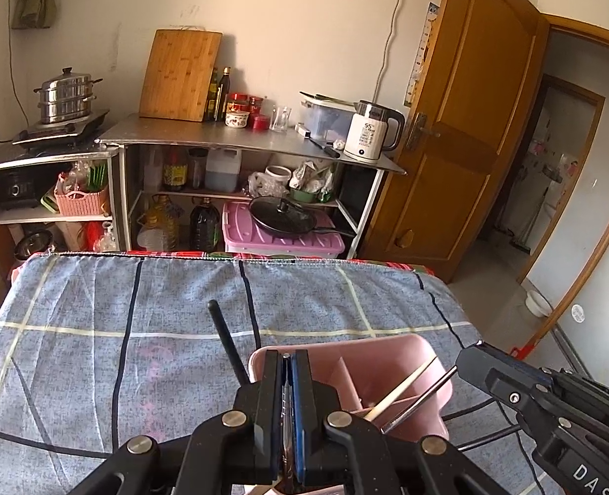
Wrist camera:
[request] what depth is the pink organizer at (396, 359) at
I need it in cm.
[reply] 23.6
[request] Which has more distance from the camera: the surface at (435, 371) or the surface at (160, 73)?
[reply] surface at (160, 73)
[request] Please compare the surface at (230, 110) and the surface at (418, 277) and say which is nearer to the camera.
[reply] surface at (418, 277)
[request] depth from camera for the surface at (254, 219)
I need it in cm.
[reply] 124.5
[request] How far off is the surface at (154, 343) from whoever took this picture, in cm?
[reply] 31.4
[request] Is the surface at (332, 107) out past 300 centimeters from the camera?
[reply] no
